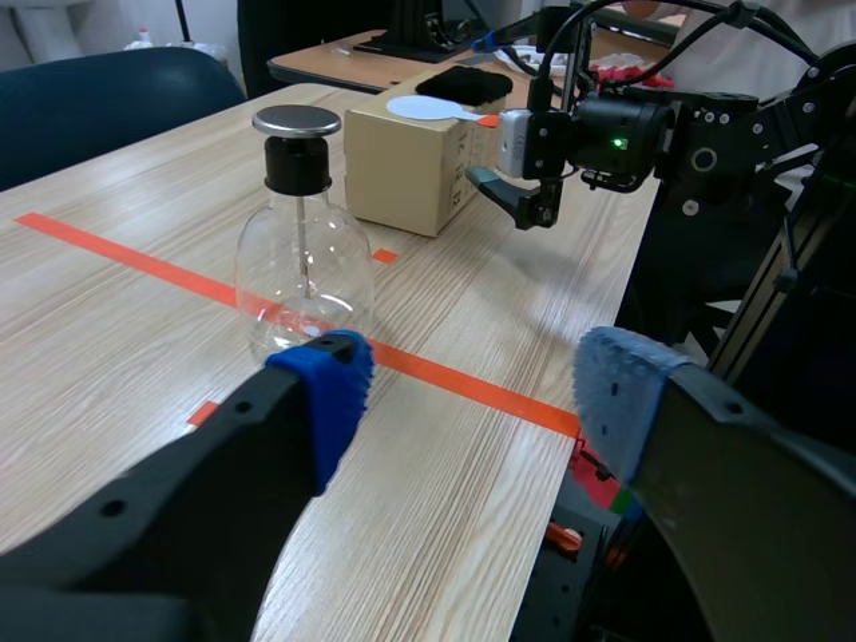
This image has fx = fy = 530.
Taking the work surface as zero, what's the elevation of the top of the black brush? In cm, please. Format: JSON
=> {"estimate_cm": 11}
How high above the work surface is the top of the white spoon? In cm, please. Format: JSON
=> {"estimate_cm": 10}
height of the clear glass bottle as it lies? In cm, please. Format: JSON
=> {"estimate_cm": 15}
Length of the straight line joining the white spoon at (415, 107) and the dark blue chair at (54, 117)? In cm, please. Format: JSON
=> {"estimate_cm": 44}
